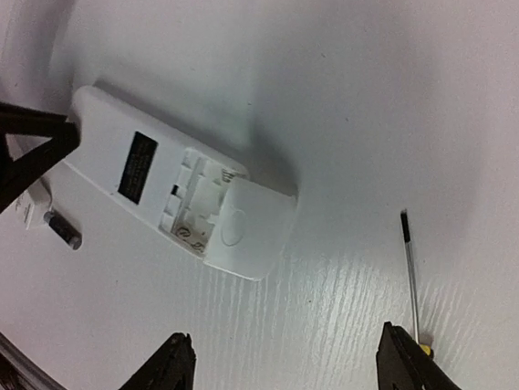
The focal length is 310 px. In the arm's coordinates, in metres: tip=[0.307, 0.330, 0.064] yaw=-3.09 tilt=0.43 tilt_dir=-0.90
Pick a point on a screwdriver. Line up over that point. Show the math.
Screwdriver: pixel (410, 262)
Where the gripper would land: (316, 274)
Error right in the picture ≈ 0.048 m
Error up in the picture ≈ 0.009 m
Picture right, in the arm's axes = (cos(yaw), sin(yaw)) = (cos(-3.09), sin(-3.09)) = (-0.999, -0.052)
Picture up, in the arm's axes = (-sin(yaw), cos(yaw)) = (0.052, -0.999)
Move = error right × picture right + error up × picture up = 0.048 × (-0.999, -0.052) + 0.009 × (0.052, -0.999) = (-0.047, -0.011) m
New position = tip + move = (0.307, 0.330) + (-0.047, -0.011) = (0.260, 0.319) m
Distance to move = √((-0.047)² + (-0.011)²) = 0.048 m
Lined up to begin with (within 0.02 m)? 0.048 ≥ 0.02, so no
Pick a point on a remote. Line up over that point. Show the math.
Remote: pixel (178, 180)
Where the gripper would land: (316, 274)
Error right in the picture ≈ -0.066 m
Error up in the picture ≈ 0.050 m
Picture right, in the arm's axes = (cos(yaw), sin(yaw)) = (cos(-3.09), sin(-3.09)) = (-0.999, -0.052)
Picture up, in the arm's axes = (-sin(yaw), cos(yaw)) = (0.052, -0.999)
Move = error right × picture right + error up × picture up = -0.066 × (-0.999, -0.052) + 0.050 × (0.052, -0.999) = (0.069, -0.047) m
New position = tip + move = (0.307, 0.330) + (0.069, -0.047) = (0.376, 0.283) m
Distance to move = √(0.069² + (-0.047)²) = 0.083 m
Lined up to begin with (within 0.02 m)? 0.083 ≥ 0.02, so no
